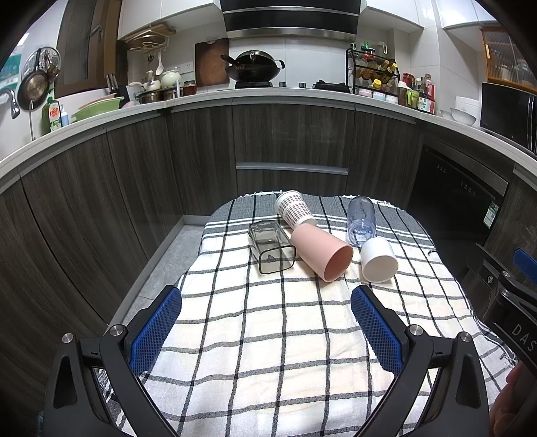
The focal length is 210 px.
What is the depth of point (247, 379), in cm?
20.7
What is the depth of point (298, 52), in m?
1.052
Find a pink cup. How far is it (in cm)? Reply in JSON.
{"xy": [329, 255], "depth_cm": 30.7}
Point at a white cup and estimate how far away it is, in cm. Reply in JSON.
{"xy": [379, 261], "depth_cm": 30.8}
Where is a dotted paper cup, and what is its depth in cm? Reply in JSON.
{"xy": [289, 205], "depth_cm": 45.4}
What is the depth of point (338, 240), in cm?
32.7
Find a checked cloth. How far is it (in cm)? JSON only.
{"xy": [273, 354], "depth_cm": 23.7}
